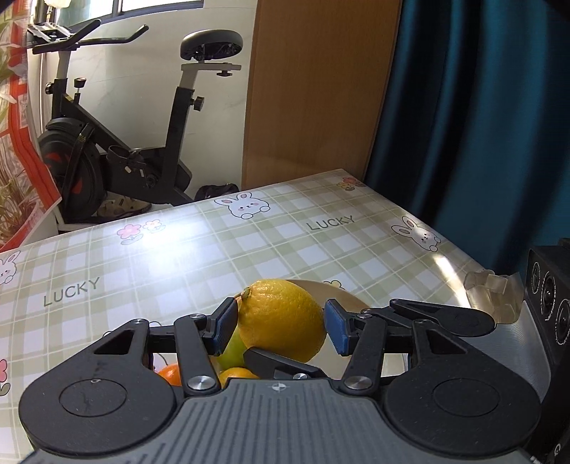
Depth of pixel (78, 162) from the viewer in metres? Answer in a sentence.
Pixel (78, 162) has a depth from the camera of 0.829 m.
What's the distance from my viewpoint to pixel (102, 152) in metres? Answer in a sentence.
Pixel (102, 152) has a depth from the camera of 0.910 m.
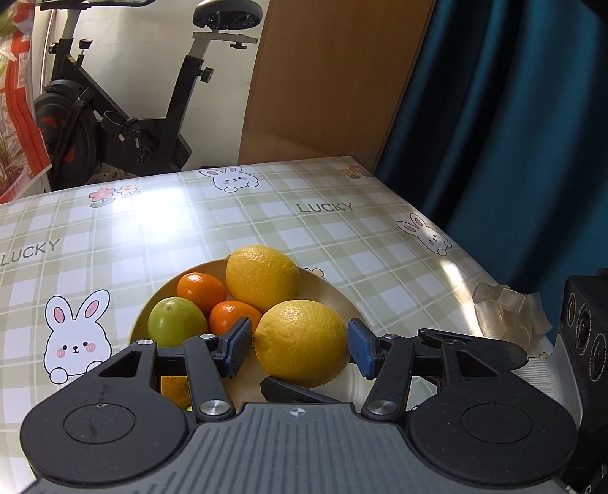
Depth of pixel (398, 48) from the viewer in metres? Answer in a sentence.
Pixel (398, 48) has a depth from the camera of 0.427 m.
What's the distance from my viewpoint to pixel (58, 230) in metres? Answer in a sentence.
Pixel (58, 230) has a depth from the camera of 0.257 m.
